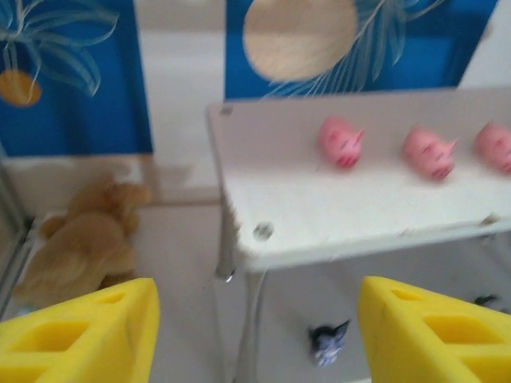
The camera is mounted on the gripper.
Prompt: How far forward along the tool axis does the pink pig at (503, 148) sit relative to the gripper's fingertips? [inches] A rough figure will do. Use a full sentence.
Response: In the pointing direction, the distance still to close between the jaws and the pink pig at (503, 148) is 8 in.

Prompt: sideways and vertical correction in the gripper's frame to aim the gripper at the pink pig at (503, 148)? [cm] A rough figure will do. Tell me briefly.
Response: Shift 21 cm right and 5 cm down.

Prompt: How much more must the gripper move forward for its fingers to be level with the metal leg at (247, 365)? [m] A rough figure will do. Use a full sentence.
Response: To be level with the metal leg at (247, 365), the gripper must still advance 0.17 m.

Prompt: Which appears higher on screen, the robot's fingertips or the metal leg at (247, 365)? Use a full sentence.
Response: In the picture, the robot's fingertips appear higher than the metal leg at (247, 365).

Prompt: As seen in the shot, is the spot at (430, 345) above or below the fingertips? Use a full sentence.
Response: In the shot, the spot at (430, 345) is below the fingertips.

